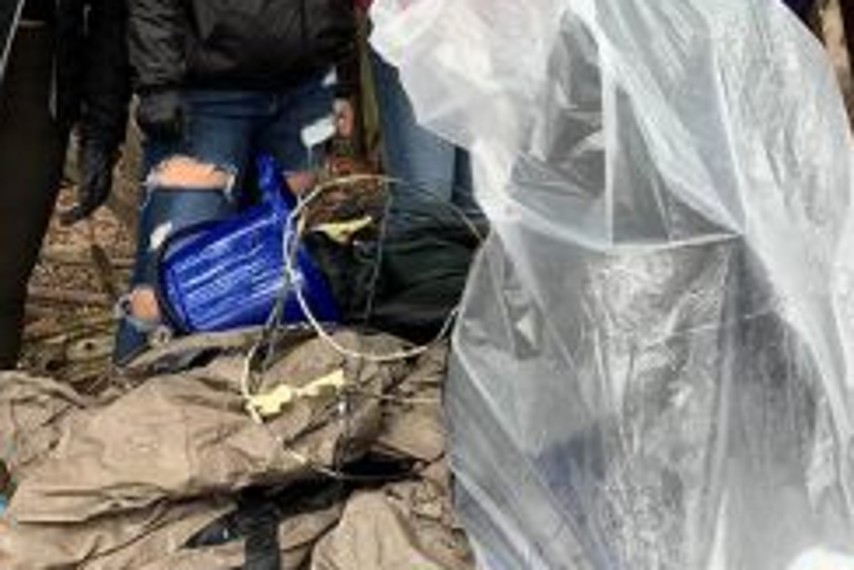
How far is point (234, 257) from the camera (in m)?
2.95
